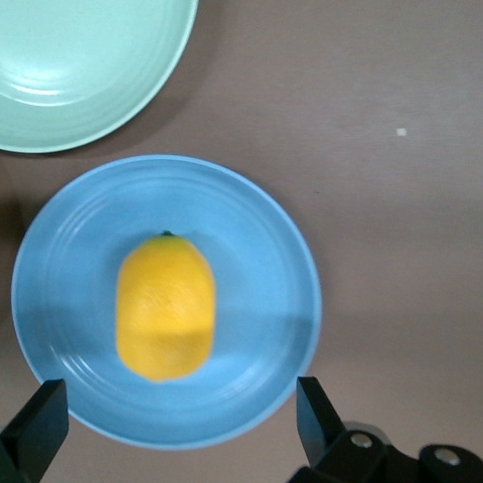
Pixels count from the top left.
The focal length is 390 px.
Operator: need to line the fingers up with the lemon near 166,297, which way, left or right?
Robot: Left.
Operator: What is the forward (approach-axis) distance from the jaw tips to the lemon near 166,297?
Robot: 5 cm.
